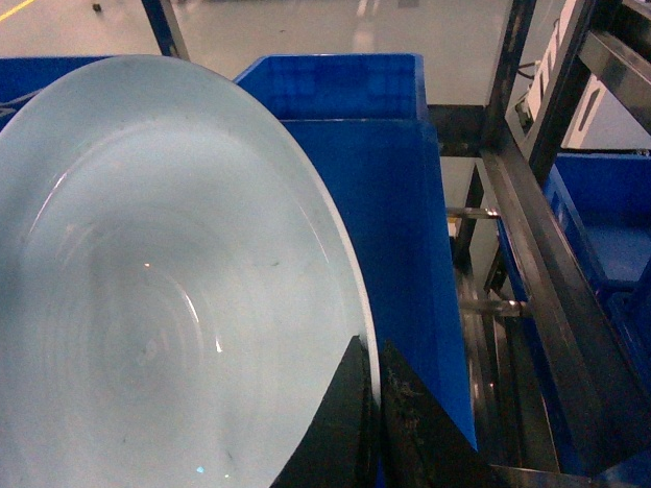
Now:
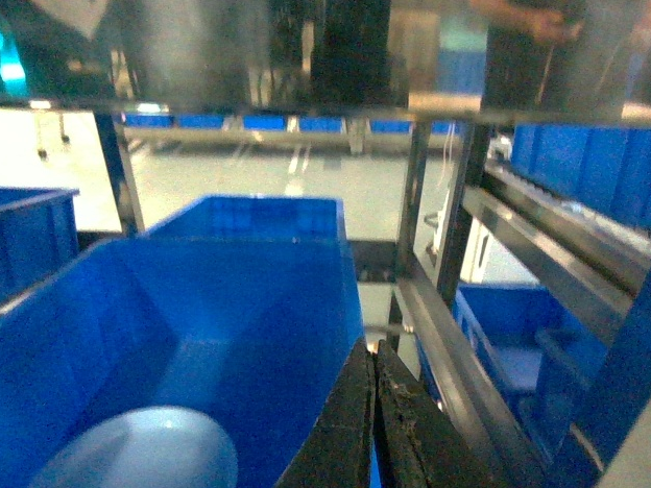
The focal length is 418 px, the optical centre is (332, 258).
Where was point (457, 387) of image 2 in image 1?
[548, 289]
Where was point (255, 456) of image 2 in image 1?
hidden
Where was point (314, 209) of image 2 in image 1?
[388, 68]
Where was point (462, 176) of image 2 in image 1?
[586, 18]
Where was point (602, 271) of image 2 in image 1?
out of view
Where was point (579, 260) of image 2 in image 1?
out of view
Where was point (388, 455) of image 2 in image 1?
on the gripper
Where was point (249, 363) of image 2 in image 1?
hidden
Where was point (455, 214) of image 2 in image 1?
[567, 69]
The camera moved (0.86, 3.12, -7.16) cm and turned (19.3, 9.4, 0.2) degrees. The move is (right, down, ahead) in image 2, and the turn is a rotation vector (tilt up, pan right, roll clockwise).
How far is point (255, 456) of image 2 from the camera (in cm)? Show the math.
Same point in image 1: hidden, so can't triangulate
Depth ~ 44.2 cm
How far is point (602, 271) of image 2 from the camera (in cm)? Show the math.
Same point in image 1: out of view, so can't triangulate
Depth ~ 50.8 cm
